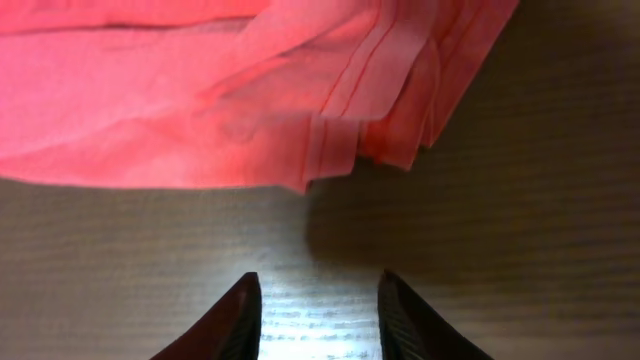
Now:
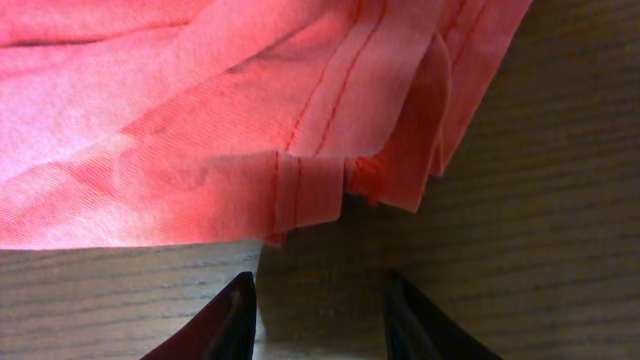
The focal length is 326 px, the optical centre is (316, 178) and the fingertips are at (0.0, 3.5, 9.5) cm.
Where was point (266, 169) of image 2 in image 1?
[300, 129]
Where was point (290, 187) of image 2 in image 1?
[317, 144]
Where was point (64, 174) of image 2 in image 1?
[144, 127]
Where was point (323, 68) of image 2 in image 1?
[350, 57]
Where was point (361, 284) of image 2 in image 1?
[367, 225]
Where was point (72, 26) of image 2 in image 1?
[152, 14]
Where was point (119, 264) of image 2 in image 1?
[175, 203]
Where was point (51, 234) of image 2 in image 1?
[131, 172]
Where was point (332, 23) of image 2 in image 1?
[358, 25]
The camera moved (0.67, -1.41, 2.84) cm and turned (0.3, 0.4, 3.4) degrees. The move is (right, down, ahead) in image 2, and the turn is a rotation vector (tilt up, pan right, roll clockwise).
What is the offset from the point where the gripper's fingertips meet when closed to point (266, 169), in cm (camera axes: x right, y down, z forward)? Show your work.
Match in image 1: (300, 129)
Lens distortion: small
Corrected for the turn = (300, 129) rotated by (-0.3, -0.4, -3.4) degrees = (295, 132)
Parallax in y = 132 − 169 = -37 px
Pixels from centre = 132 − 178 = -46 px
Depth = (focal length × move down − pixels from centre × move ahead) / parallax = (326 × (-1.41) − (-46) × 2.84) / (-37) = (-459.66 − (-130.64)) / (-37) = -329.02 / (-37) = 8.9 cm
Right of the camera = (x − centre x) × depth / focal length = (266 − 316) × 8.9 / 326 = -1.4 cm
Down from the camera = (y − centre y) × depth / focal length = (169 − 178) × 8.9 / 326 = -0.2 cm
From the fingertips = (right, down, depth) − fingertips = (-1.4, -0.2, 8.9) − (0.0, 3.5, 9.5) = (-1.4, -3.7, -0.6) cm
Would closing now pinch that exact spot? no
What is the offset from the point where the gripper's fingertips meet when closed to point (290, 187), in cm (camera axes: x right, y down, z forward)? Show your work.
Match in image 1: (317, 144)
Lens distortion: small
Corrected for the turn = (317, 144) rotated by (-0.3, -0.4, -3.4) degrees = (313, 146)
Parallax in y = 146 − 187 = -41 px
Pixels from centre = 146 − 178 = -32 px
Depth = (focal length × move down − pixels from centre × move ahead) / parallax = (326 × (-1.41) − (-32) × 2.84) / (-41) = (-459.66 − (-90.88)) / (-41) = -368.78 / (-41) = 9.0 cm
Right of the camera = (x − centre x) × depth / focal length = (290 − 316) × 9.0 / 326 = -0.7 cm
Down from the camera = (y − centre y) × depth / focal length = (187 − 178) × 9.0 / 326 = 0.2 cm
From the fingertips = (right, down, depth) − fingertips = (-0.7, 0.2, 9.0) − (0.0, 3.5, 9.5) = (-0.7, -3.3, -0.5) cm
Would closing now pinch that exact spot? no
